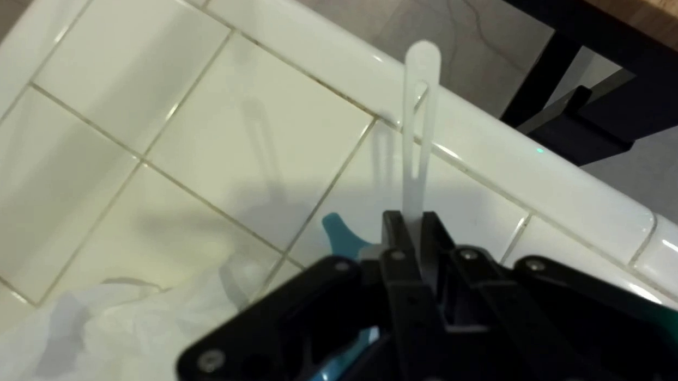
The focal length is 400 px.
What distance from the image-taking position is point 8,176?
26.2 cm

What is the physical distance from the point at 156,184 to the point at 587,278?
23.8cm

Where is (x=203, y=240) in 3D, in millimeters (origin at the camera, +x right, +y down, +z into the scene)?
(-85, 32, 251)

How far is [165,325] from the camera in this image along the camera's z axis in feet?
0.712

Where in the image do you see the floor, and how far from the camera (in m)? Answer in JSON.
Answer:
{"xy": [371, 21], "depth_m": 1.274}

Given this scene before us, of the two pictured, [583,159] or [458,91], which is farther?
[458,91]

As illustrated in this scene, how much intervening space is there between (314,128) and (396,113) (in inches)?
2.08

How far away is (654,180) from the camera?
117.2 cm

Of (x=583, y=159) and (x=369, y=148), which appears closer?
(x=369, y=148)

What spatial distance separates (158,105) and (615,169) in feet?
4.304

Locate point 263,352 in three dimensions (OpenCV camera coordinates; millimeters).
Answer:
(-17, 36, 87)

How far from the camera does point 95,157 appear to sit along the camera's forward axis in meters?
0.260

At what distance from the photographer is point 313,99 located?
25.8cm

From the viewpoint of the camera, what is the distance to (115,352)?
0.233m

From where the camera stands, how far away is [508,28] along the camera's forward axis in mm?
1234

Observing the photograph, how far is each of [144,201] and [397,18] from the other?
1.196 metres

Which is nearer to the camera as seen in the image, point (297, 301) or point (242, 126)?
point (297, 301)

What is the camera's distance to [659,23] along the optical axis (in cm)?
32.8
